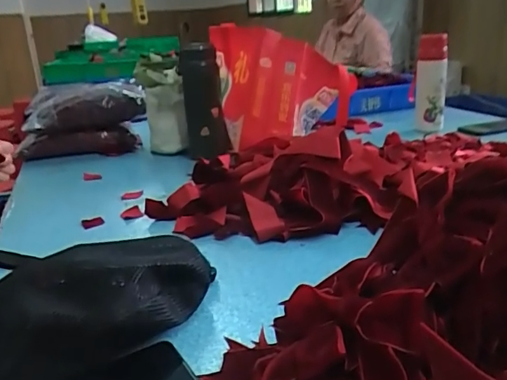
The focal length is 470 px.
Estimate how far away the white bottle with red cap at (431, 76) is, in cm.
118.5
